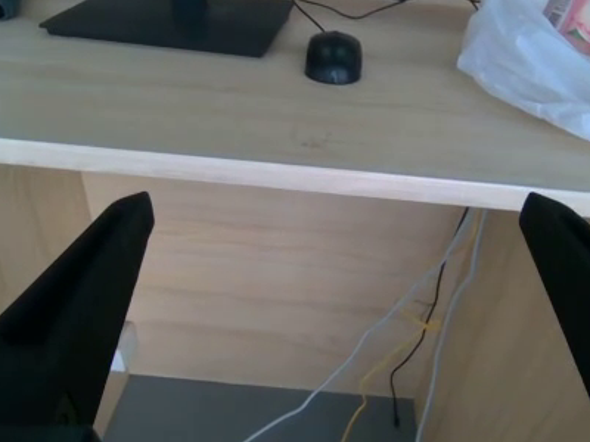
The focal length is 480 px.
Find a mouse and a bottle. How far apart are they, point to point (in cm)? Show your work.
Mouse: at (332, 56), depth ≈ 40.8 cm
Bottle: at (581, 5), depth ≈ 41.0 cm
Difference across the image ≈ 22.1 cm
Depth difference = 41.0 − 40.8 = 0.2 cm
Straight-line distance = √(difference across the image² + depth difference²) = √(22.1² + 0.2²) = 22.1 cm
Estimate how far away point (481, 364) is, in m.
0.799
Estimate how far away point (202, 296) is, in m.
1.030
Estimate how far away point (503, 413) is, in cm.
71.2
